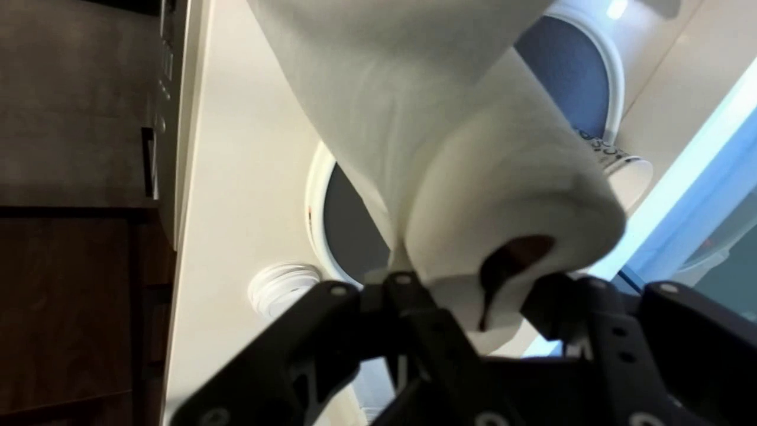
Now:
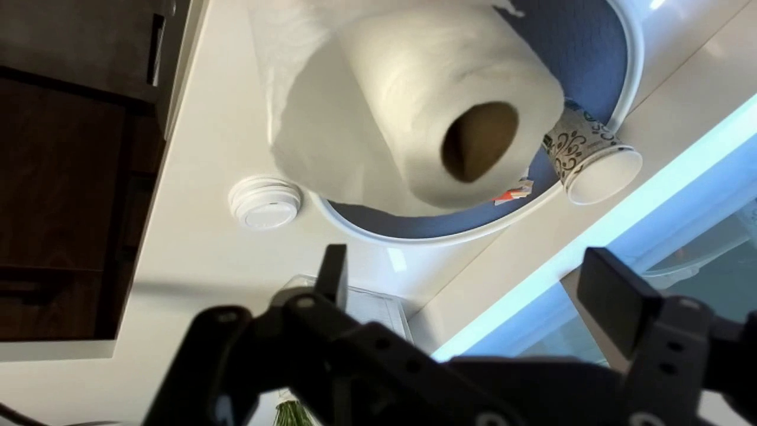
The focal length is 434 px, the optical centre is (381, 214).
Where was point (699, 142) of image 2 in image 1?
[700, 133]
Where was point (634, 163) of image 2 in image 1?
[645, 170]
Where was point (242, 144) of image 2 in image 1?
[252, 239]
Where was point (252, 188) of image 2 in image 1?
[270, 279]
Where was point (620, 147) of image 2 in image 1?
[626, 158]
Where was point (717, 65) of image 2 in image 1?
[694, 58]
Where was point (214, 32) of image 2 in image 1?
[207, 141]
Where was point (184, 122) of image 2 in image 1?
[192, 232]
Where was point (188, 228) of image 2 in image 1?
[212, 333]
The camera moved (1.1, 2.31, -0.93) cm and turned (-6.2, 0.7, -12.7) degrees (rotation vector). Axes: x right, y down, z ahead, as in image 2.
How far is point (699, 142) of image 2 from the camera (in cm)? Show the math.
In image 1: (700, 133)
Lens distortion: small
With the camera's turn undone = (700, 133) rotated by (6.2, -0.7, 12.7) degrees = (713, 158)
Disparity in y = 158 − 142 = 16 px
Pixels from centre = 158 − 214 = -56 px
Depth = (focal length × move down − pixels from centre × move ahead) / disparity = (434 × 2.31 − (-56) × (-0.93)) / 16 = (1002.54 − 52.08) / 16 = 950.46 / 16 = 59.4 cm
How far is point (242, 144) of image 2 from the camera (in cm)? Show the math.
In image 1: (252, 239)
Lens distortion: small
With the camera's turn undone = (252, 239) rotated by (6.2, -0.7, 12.7) degrees = (249, 163)
Disparity in y = 163 − 144 = 19 px
Pixels from centre = 163 − 214 = -51 px
Depth = (focal length × move down − pixels from centre × move ahead) / disparity = (434 × 2.31 − (-51) × (-0.93)) / 19 = (1002.54 − 47.43) / 19 = 955.11 / 19 = 50.3 cm
